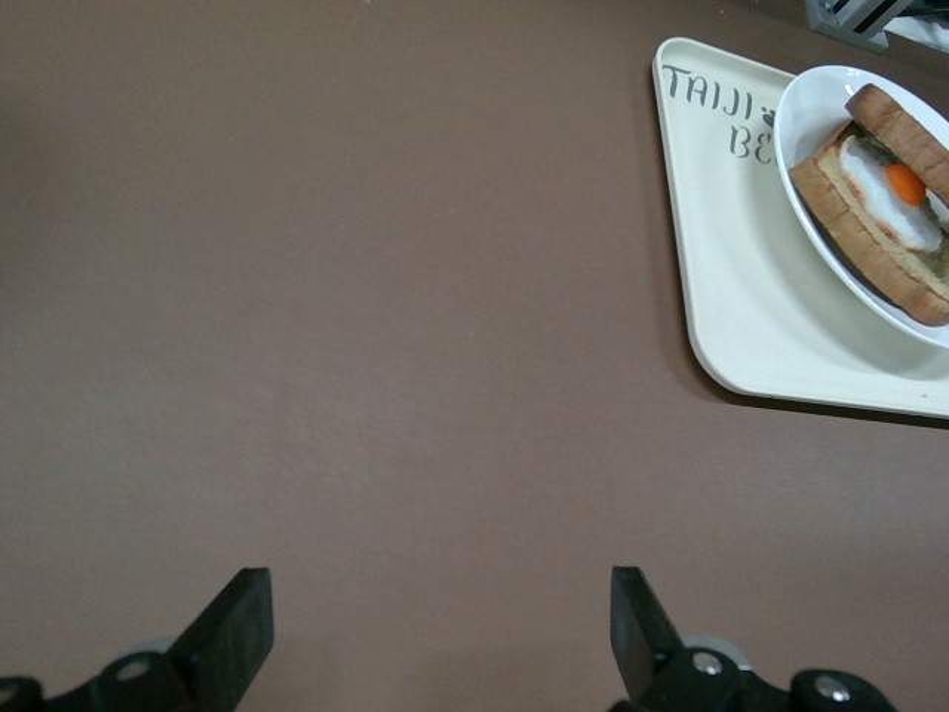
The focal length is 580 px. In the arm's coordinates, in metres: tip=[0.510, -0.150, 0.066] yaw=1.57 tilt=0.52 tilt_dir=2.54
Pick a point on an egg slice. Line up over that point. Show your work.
Egg slice: pixel (887, 200)
Where the gripper would land: (397, 575)
Error right in the image ≈ 0.300 m
Error up in the image ≈ 0.217 m
Image right, in the arm's axes = (cos(yaw), sin(yaw)) = (cos(1.57), sin(1.57)) = (0.001, 1.000)
Image up, in the arm's axes = (-sin(yaw), cos(yaw)) = (-1.000, 0.001)
Move = error right · image right + error up · image up = 0.300 · (0.001, 1.000) + 0.217 · (-1.000, 0.001) = (-0.217, 0.300) m
Target = tip + move = (0.510, -0.150) + (-0.217, 0.300) = (0.293, 0.150) m
Length of the move = √((-0.217)² + 0.300²) = 0.370 m
Lined up already (within 0.02 m)? 0.370 ≥ 0.02, so no
